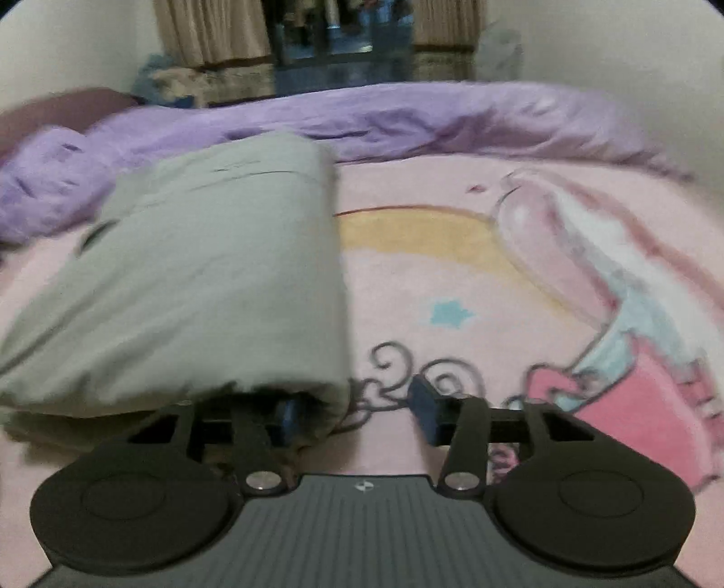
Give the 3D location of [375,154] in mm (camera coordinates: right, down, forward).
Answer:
(16, -240, 505)

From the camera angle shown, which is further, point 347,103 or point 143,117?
point 143,117

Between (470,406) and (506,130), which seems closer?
(470,406)

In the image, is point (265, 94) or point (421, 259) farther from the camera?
point (265, 94)

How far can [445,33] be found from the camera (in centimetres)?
185.8

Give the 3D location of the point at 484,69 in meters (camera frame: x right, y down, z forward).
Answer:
(0.873, -1.719, 1.931)

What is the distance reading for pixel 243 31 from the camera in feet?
5.53

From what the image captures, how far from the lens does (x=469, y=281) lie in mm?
246

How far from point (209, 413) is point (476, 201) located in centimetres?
35.9

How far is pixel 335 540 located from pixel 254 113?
82.0 centimetres

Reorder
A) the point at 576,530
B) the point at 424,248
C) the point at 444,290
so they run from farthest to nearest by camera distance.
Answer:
the point at 424,248 → the point at 444,290 → the point at 576,530

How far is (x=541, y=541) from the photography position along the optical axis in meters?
0.04

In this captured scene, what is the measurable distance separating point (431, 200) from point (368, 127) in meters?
0.25

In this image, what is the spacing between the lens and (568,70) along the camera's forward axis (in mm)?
1311

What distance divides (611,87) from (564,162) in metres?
1.28

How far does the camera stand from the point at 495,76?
1904 millimetres

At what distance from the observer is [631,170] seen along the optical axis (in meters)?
0.47

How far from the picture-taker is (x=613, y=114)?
64.1 cm

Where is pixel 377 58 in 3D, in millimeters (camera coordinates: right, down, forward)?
(116, -2386, 2653)

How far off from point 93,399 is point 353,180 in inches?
15.49

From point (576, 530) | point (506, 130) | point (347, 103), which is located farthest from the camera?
point (347, 103)

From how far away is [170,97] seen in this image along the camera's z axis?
180.2cm

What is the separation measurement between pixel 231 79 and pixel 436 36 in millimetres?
1520
